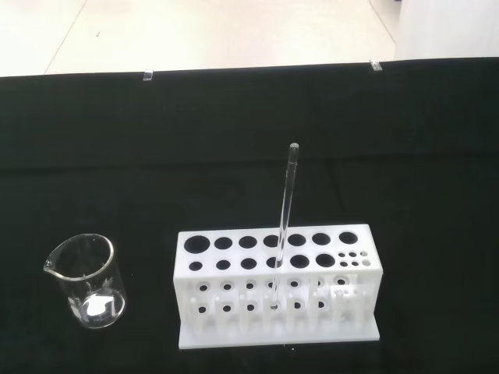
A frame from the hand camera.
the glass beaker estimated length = 11.2 cm.
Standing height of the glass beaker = 9.6 cm.
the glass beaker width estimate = 6.3 cm.
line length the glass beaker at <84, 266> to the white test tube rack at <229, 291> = 17.8 cm.
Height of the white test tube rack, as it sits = 9.4 cm.
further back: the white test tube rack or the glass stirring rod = The white test tube rack.
